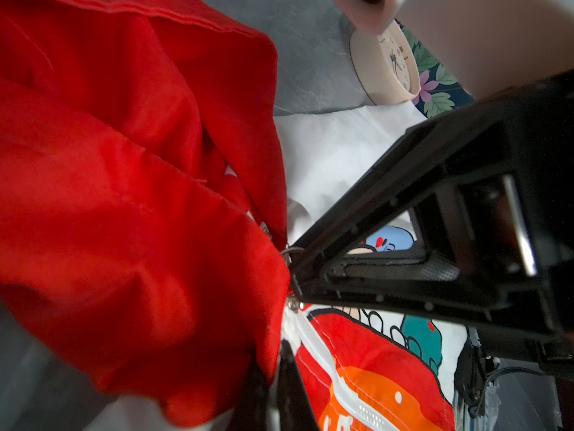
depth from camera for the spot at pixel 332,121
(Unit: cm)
roughly 25.4 cm

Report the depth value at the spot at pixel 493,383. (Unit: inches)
roughly 14.3 in

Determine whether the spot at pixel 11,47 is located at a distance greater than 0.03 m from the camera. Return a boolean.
true

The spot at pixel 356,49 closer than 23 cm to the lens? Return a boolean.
false

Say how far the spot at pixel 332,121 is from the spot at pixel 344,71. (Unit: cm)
roughly 11.0 cm

